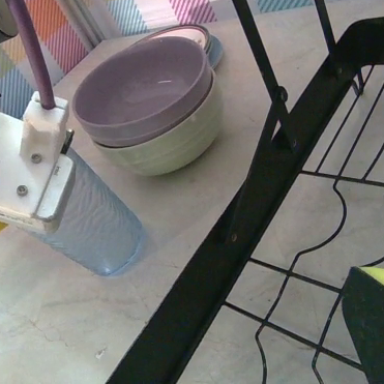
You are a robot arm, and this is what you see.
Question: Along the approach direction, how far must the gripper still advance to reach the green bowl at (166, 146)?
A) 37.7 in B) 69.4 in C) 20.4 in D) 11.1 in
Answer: D

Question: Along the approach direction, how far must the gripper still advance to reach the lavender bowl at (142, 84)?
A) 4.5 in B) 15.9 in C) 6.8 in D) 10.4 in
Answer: B

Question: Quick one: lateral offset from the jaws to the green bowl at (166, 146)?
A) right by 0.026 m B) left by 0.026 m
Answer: A

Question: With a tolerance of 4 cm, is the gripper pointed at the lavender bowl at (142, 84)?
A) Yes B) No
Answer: B

